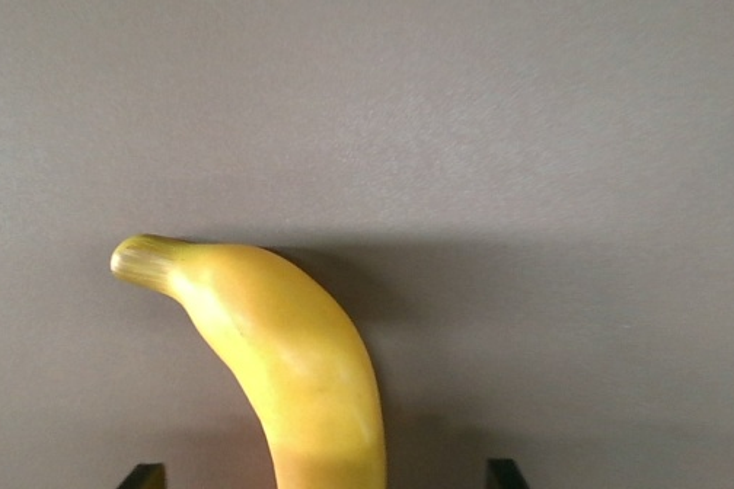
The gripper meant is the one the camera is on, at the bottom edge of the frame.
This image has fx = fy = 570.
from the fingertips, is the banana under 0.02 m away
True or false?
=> False.
